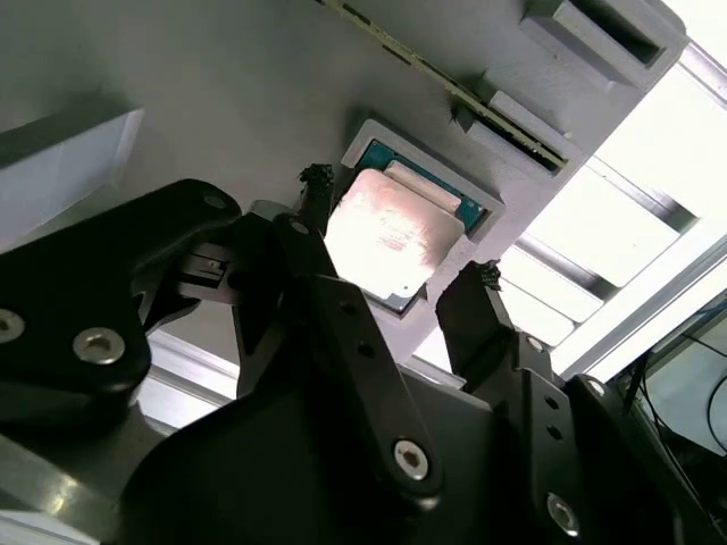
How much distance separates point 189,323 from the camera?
0.672 feet

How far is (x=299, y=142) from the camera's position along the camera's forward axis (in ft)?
0.523

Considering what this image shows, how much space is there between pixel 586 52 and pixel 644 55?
0.015 meters

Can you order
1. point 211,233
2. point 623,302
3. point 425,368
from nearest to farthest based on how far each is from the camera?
1. point 211,233
2. point 623,302
3. point 425,368

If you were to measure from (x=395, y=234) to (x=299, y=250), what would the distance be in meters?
0.063

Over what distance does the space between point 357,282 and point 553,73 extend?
0.319 feet

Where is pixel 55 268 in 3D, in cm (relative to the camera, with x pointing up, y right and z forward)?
(0.0, -4.8, 7.0)

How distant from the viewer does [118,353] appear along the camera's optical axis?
0.207ft

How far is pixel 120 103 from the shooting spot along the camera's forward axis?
155 millimetres

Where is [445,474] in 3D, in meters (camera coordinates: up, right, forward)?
(-0.031, 0.013, 0.069)

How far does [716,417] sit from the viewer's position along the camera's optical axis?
4.002ft

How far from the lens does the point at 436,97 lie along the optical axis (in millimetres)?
149

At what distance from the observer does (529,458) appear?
0.240 ft

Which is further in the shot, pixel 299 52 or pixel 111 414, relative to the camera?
pixel 299 52

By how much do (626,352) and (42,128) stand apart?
0.795 ft

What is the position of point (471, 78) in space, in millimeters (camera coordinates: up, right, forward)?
(62, 36, 146)

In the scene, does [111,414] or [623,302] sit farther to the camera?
[623,302]

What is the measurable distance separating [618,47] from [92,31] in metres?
0.158

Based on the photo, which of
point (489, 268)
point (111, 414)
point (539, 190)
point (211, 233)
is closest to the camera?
point (111, 414)

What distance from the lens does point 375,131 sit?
0.145 metres

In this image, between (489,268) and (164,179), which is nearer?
(489,268)

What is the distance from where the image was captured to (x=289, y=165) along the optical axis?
164 millimetres
